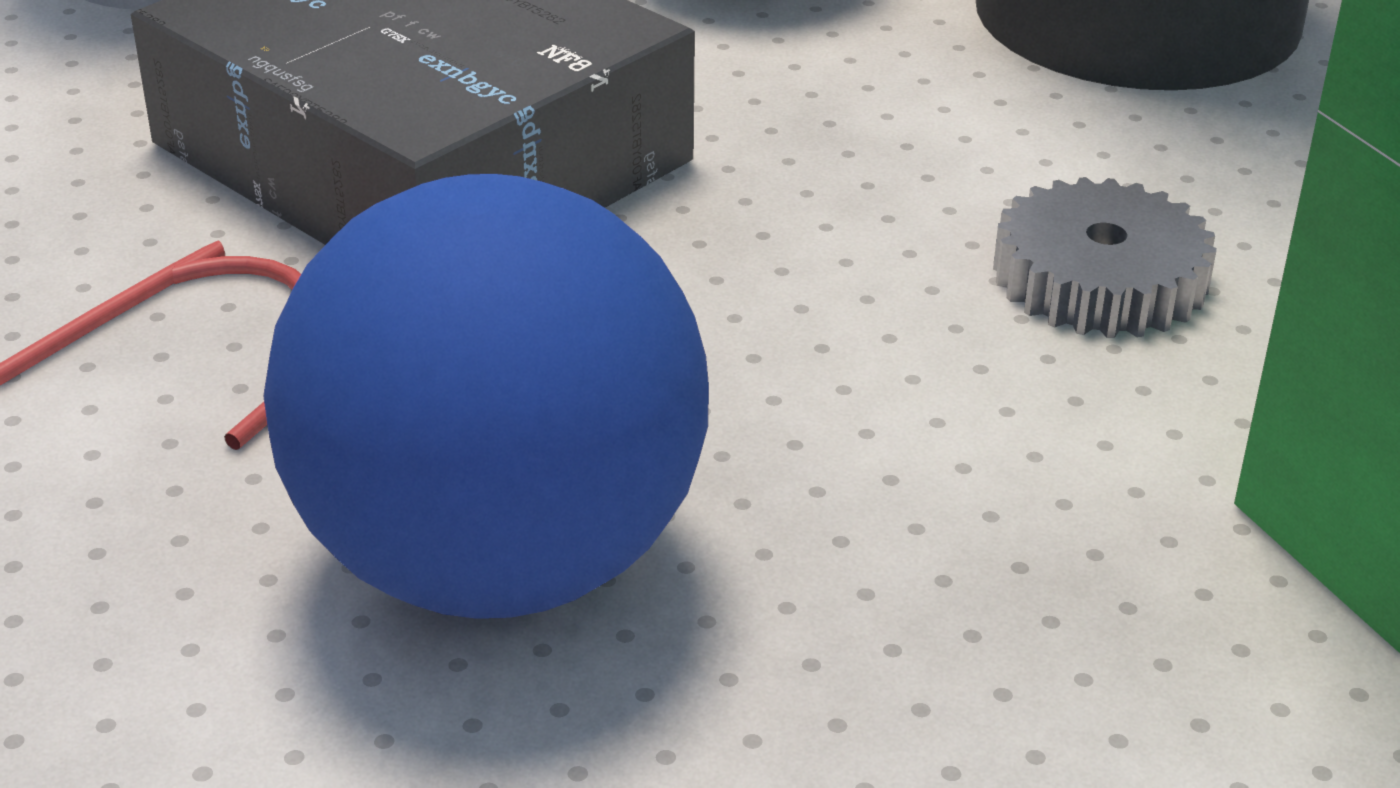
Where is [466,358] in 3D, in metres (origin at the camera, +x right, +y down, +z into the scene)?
(-0.032, -0.005, 0.286)

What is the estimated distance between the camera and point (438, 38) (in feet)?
1.363

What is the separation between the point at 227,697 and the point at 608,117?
14.9 centimetres

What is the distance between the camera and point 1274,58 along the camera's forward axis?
0.472 m

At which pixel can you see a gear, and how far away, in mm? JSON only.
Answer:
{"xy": [1104, 257], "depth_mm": 394}

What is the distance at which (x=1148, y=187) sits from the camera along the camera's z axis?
433 millimetres

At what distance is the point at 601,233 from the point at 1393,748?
0.138 meters

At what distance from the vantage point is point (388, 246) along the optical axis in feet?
0.972

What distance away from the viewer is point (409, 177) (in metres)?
0.380

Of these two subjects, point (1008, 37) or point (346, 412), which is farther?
point (1008, 37)

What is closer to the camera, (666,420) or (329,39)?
(666,420)

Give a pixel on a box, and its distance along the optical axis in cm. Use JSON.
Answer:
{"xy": [414, 96], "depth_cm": 39.7}

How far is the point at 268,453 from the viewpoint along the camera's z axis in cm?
36.1

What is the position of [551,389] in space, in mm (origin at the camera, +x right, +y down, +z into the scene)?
(-20, -1, 288)

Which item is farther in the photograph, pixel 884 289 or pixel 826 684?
pixel 884 289

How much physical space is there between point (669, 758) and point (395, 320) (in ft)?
0.246

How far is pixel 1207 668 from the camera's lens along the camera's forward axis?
1.055ft

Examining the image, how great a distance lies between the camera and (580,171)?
41.3cm

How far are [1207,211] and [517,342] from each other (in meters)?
0.191
